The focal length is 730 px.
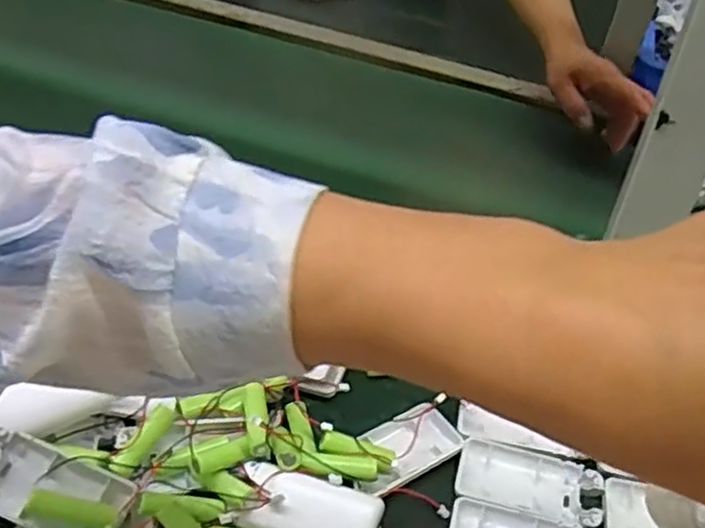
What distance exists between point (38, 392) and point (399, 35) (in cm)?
75.5

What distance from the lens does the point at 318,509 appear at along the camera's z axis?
431 mm

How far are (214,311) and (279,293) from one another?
20mm

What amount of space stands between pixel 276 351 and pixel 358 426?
29.4cm

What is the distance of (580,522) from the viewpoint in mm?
446

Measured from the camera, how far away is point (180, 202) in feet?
0.704

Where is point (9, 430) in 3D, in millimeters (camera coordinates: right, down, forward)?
(-203, 99, 441)

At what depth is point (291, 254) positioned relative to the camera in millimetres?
204

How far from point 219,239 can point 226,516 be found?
0.279 meters

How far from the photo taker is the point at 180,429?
18.50 inches

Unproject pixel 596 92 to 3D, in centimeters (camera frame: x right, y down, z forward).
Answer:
(26.3, -18.5, 77.9)

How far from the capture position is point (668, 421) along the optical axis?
16.6 centimetres

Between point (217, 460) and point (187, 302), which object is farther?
point (217, 460)

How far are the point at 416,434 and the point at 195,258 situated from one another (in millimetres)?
320

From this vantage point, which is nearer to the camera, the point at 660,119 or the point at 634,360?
the point at 634,360

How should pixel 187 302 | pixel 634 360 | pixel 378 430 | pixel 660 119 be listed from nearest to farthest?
pixel 634 360
pixel 187 302
pixel 660 119
pixel 378 430

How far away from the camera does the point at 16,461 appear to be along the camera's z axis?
0.440 m

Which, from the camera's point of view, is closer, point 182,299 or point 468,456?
point 182,299

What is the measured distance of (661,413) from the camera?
0.546 ft

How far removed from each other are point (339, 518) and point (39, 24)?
849 millimetres

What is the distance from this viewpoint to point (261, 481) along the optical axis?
448mm

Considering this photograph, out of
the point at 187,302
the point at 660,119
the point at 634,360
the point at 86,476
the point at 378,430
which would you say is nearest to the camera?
the point at 634,360

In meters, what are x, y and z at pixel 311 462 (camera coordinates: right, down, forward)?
(-0.026, 0.124, 0.452)
